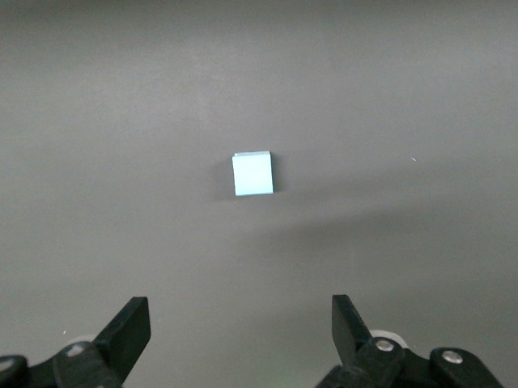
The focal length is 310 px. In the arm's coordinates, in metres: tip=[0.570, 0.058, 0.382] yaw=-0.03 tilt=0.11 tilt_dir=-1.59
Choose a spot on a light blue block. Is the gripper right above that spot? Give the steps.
Light blue block: at (252, 166)
Going straight down, the gripper lands at: (255, 190)
Offset right in the image ≈ -0.001 m
Offset up in the image ≈ 0.047 m
Image right, in the arm's axes = (cos(yaw), sin(yaw)) = (cos(-0.03), sin(-0.03)) = (1.000, -0.030)
Image up, in the arm's axes = (-sin(yaw), cos(yaw)) = (0.030, 1.000)
Move = offset right × image right + offset up × image up = -0.001 × (1.000, -0.030) + 0.047 × (0.030, 1.000) = (0.000, 0.047) m
New position = tip + move = (0.570, 0.058) + (0.000, 0.047) = (0.570, 0.105) m
Length of the move = √(0.000² + 0.047²) = 0.047 m
Lined up (within 0.02 m)? 0.047 ≥ 0.02, so no
